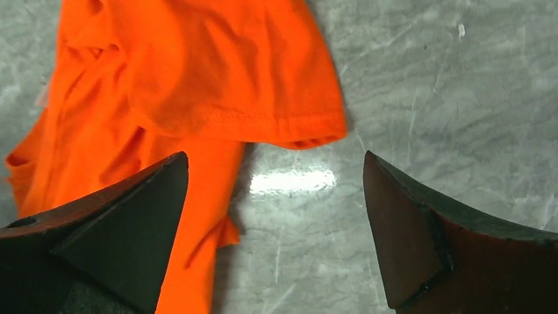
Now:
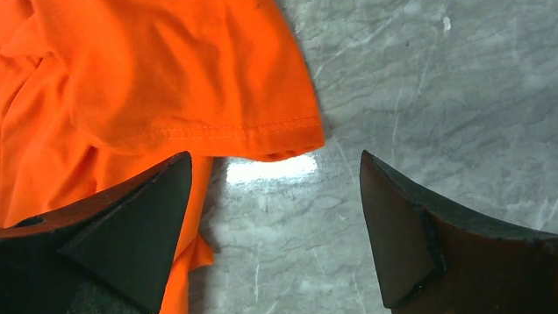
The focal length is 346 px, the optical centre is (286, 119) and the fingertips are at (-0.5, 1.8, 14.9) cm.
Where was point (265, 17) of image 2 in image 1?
[299, 19]
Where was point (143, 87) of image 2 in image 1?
[190, 76]
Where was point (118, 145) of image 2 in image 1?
[164, 126]
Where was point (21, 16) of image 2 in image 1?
[89, 13]
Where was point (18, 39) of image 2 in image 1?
[84, 33]
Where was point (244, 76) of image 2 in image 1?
[277, 71]
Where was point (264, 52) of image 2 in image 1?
[296, 50]
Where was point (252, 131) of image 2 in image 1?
[282, 121]
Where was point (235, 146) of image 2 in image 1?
[266, 133]
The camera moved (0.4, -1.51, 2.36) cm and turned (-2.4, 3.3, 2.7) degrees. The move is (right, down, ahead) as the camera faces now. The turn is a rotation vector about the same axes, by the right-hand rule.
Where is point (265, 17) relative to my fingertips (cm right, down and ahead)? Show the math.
Match in image 1: (299, 19)
Lens distortion: small
Corrected for the turn = (299, 19) rotated by (2.4, -3.3, -2.7) degrees = (274, 3)
Shift in y = 3 - 17 = -14 px
Pixels from centre = 3 - 119 = -116 px
Depth = (focal length * move down - pixels from centre * move ahead) / shift = (346 * (-1.51) - (-116) * 2.36) / (-14) = (-522.46 - (-273.76)) / (-14) = -248.7 / (-14) = 17.8 cm
Right of the camera = (x - centre x) * depth / focal length = (265 - 286) * 17.8 / 346 = -1.1 cm
Down from the camera = (y - centre y) * depth / focal length = (17 - 119) * 17.8 / 346 = -5.2 cm
From the fingertips = (right, down, depth) - fingertips = (-1.1, -5.2, 17.8) - (-0.5, 1.8, 14.9) = (-0.6, -7.0, 2.9) cm
Would closing now pinch that exact spot? no
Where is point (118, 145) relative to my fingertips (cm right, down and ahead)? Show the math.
Match in image 1: (164, 126)
Lens distortion: small
Corrected for the turn = (164, 126) rotated by (2.4, -3.3, -2.7) degrees = (141, 118)
Shift in y = 118 - 145 = -27 px
Pixels from centre = 118 - 119 = -1 px
Depth = (focal length * move down - pixels from centre * move ahead) / shift = (346 * (-1.51) - (-1) * 2.36) / (-27) = (-522.46 - (-2.36)) / (-27) = -520.1 / (-27) = 19.3 cm
Right of the camera = (x - centre x) * depth / focal length = (118 - 286) * 19.3 / 346 = -9.4 cm
Down from the camera = (y - centre y) * depth / focal length = (145 - 119) * 19.3 / 346 = 1.5 cm
From the fingertips = (right, down, depth) - fingertips = (-9.4, 1.5, 19.3) - (-0.5, 1.8, 14.9) = (-8.9, -0.3, 4.4) cm
Would closing now pinch that exact spot? no
